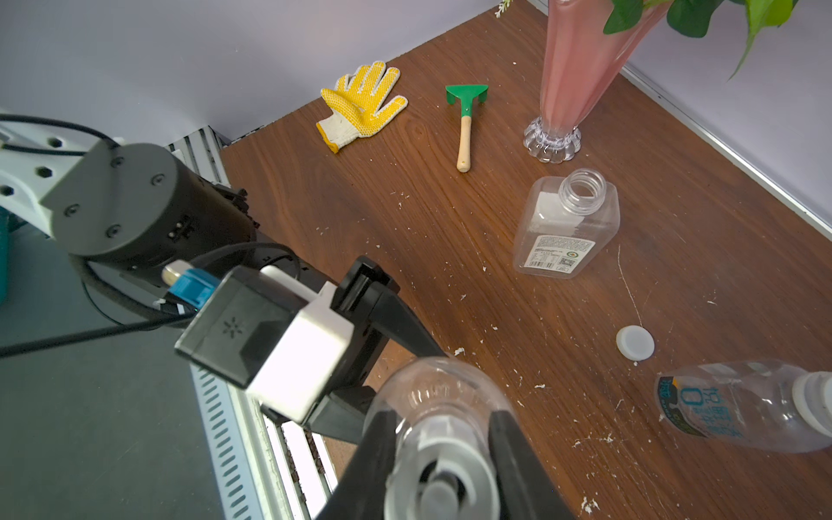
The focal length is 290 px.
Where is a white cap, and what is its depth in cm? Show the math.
Pixel: (637, 345)
Opposite edges: (623, 354), (647, 331)
Size in pixels = sqrt((647 - 623)^2 + (354 - 331)^2) = 33 px
True size: about 4.4 cm
Depth = focal length * true size / size in pixels = 290 * 4.4 / 33 = 38.7 cm
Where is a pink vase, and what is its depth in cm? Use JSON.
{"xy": [587, 55], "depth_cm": 32.7}
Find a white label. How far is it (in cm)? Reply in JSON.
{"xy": [559, 253], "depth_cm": 34.8}
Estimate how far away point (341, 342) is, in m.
0.105
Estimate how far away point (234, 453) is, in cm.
36.0
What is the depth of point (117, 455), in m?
0.368
